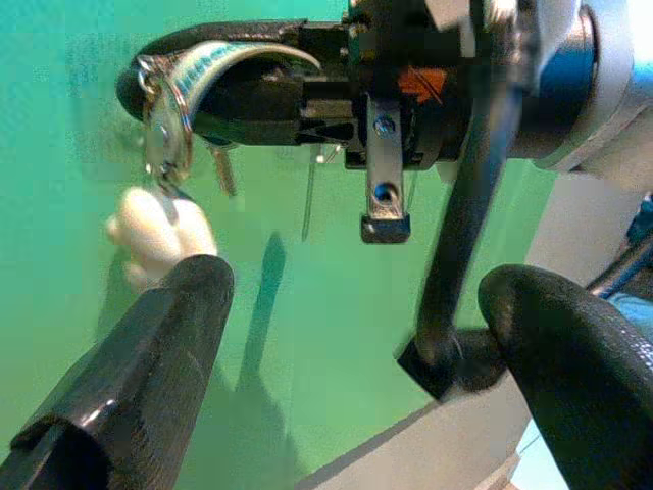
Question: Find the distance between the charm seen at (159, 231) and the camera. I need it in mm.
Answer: I'd estimate 124mm.

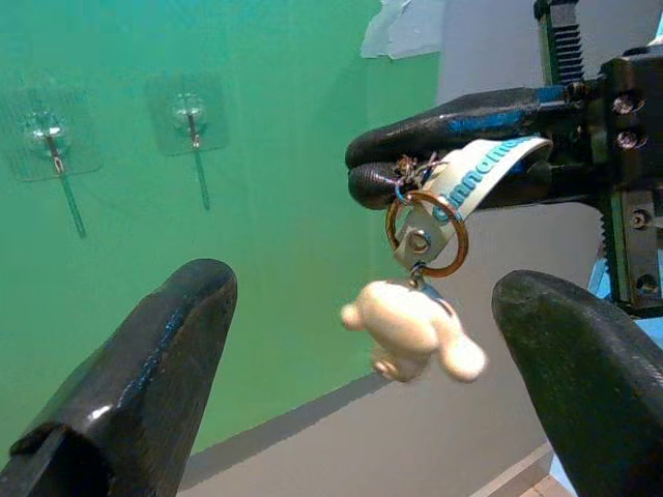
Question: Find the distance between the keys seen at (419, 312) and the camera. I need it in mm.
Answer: I'd estimate 131mm.

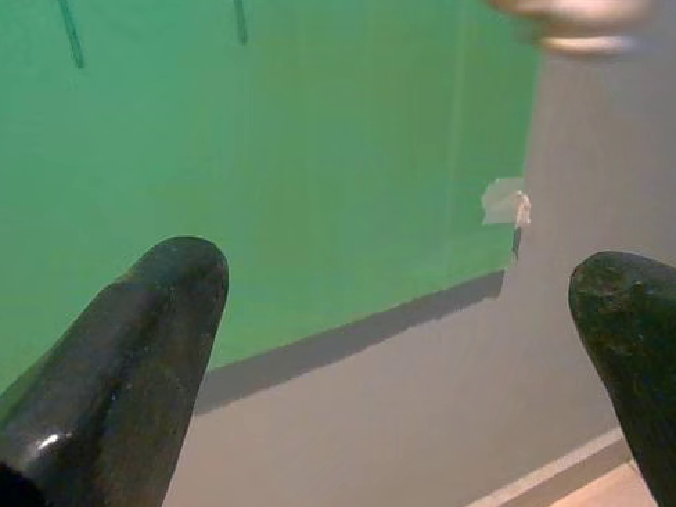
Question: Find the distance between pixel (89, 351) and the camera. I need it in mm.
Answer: I'd estimate 67mm.

